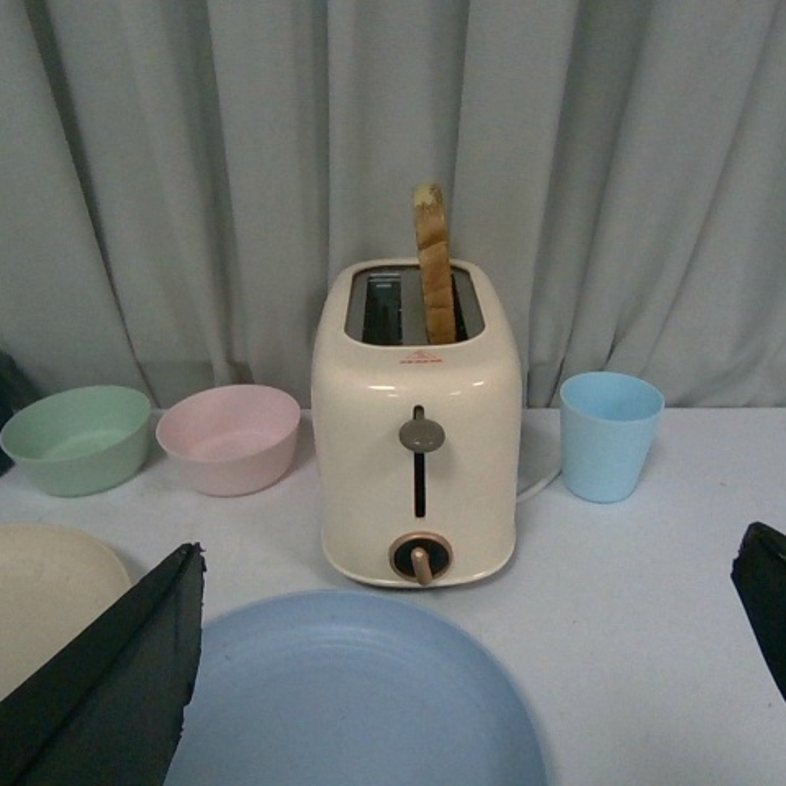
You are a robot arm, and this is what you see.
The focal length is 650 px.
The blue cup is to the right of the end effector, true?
yes
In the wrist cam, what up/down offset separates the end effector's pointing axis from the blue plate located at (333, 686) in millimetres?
Shift 251 millimeters down to line up.
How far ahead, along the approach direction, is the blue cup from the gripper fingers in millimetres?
About 310 millimeters, forward only.
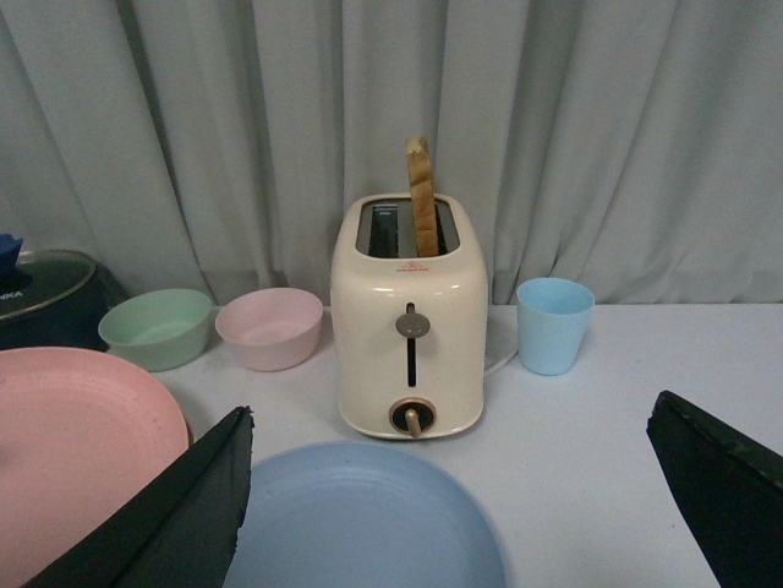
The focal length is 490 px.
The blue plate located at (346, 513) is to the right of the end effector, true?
no
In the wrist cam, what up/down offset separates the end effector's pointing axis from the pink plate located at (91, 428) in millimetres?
Shift 250 millimeters down to line up.
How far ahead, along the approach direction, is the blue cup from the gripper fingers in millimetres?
About 320 millimeters, forward only.
